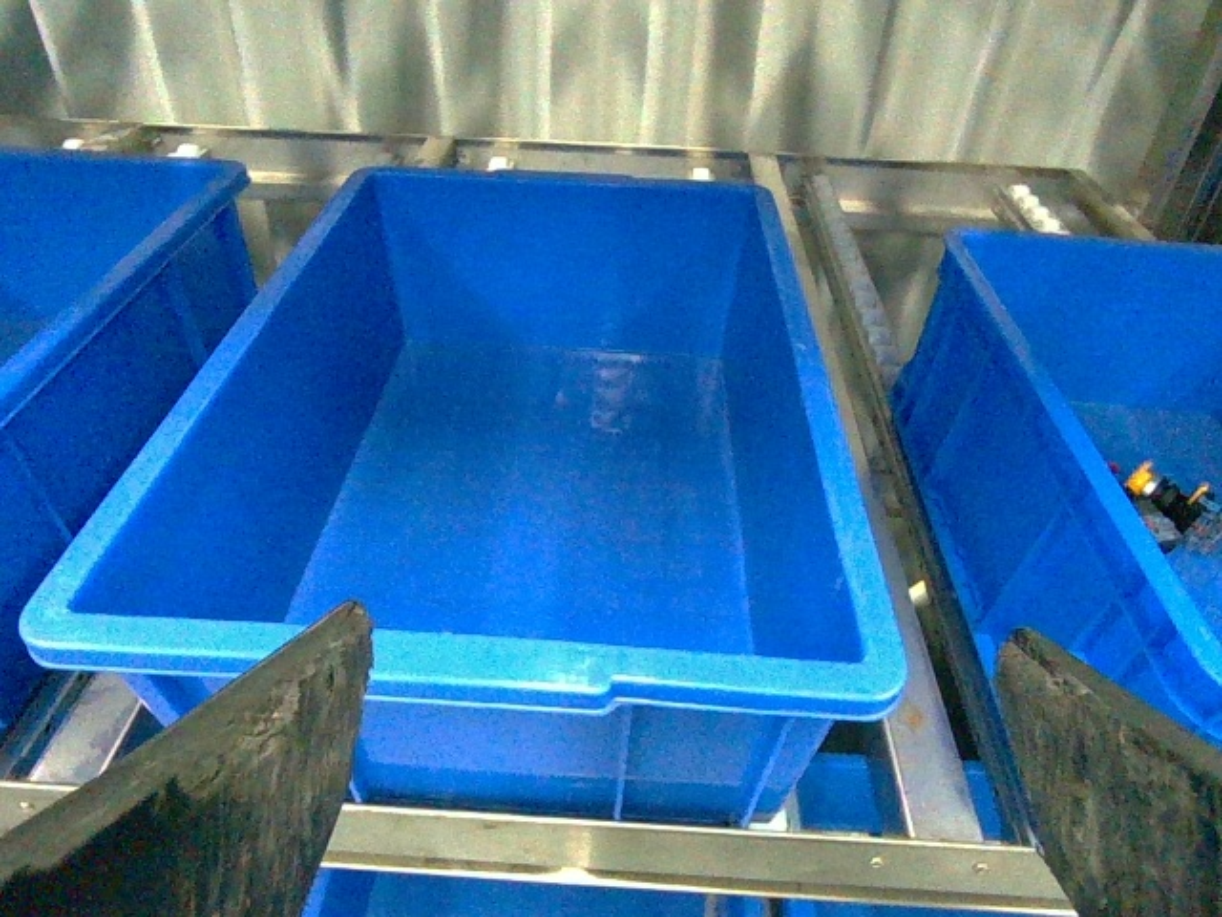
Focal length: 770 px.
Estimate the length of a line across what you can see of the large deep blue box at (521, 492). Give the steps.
Actual size ≈ 35.0 cm
Edge pixels: (129, 472), (863, 510)
Size in pixels = sqrt((863 - 129)^2 + (510 - 472)^2) = 735 px
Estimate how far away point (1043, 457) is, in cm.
44.3
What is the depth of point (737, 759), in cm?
35.9
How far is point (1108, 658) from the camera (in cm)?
37.1
